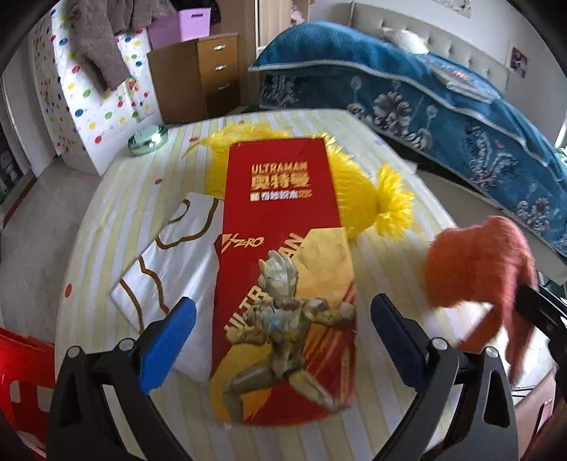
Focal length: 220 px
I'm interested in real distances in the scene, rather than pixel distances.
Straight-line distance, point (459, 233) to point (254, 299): 5.6 in.
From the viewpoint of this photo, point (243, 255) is 5.1 in away.
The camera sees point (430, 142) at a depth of 15.6 in.
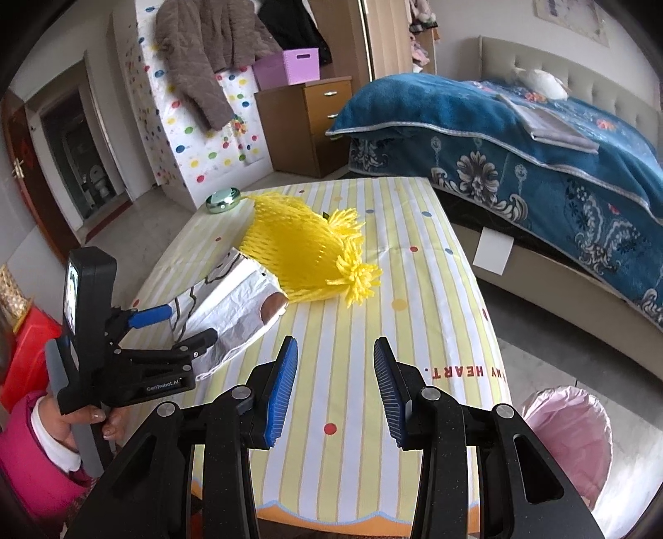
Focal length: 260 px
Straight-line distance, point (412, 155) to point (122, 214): 111.1 in.
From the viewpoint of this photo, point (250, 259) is 9.7 in away.
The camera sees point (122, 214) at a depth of 75.4 in.
